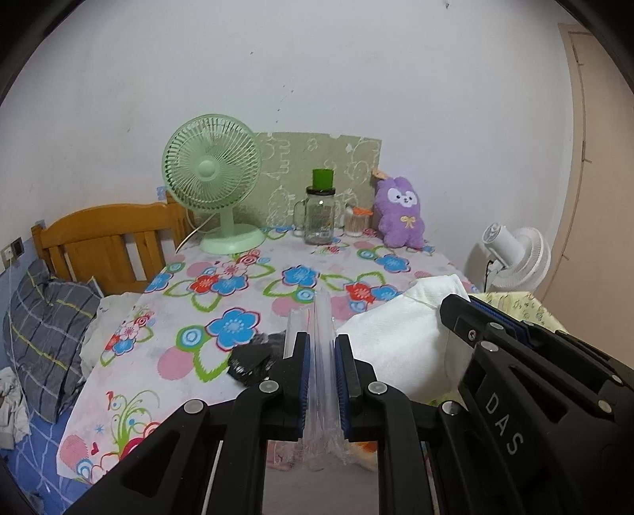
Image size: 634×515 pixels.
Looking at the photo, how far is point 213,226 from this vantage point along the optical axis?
2.247 feet

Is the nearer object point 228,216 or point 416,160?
point 228,216

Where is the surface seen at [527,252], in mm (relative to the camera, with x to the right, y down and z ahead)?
(712, -84, 607)

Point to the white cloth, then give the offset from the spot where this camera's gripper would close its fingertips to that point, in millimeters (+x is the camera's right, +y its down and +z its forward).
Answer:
(396, 341), offset (44, 1, -1)

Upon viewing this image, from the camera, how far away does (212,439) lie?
6.0 centimetres

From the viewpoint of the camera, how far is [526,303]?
0.902 feet

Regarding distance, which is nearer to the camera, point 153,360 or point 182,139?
point 153,360

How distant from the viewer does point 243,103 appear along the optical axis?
520 millimetres

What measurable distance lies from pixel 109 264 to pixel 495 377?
3.379 ft

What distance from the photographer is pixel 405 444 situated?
4.9 centimetres

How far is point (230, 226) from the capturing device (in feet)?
1.894

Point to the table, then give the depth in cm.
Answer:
[167, 357], 27.5 cm

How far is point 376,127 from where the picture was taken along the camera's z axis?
59.2cm

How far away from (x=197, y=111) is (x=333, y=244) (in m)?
0.551

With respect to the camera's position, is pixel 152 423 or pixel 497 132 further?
pixel 497 132

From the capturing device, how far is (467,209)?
0.740 metres

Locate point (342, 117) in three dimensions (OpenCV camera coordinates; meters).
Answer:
(0.063, -0.442, 0.571)

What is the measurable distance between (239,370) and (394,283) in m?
0.346

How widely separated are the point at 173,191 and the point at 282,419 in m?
0.524
